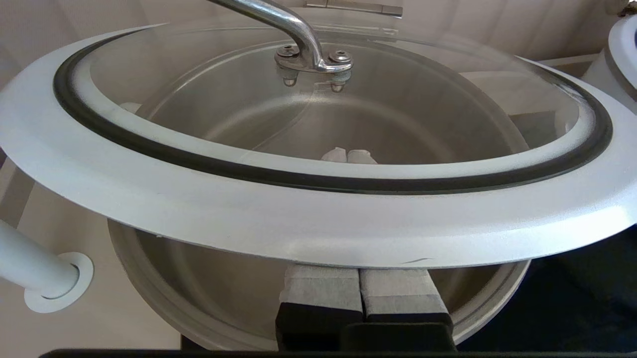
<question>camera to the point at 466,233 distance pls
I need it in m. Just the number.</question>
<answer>0.09</answer>
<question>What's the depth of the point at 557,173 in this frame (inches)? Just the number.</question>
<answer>4</answer>
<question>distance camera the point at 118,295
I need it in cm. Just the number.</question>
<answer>30</answer>
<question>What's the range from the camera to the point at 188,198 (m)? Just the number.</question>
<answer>0.09</answer>
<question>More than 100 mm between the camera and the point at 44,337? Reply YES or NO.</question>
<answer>YES</answer>
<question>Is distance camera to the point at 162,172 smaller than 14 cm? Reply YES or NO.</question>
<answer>YES</answer>
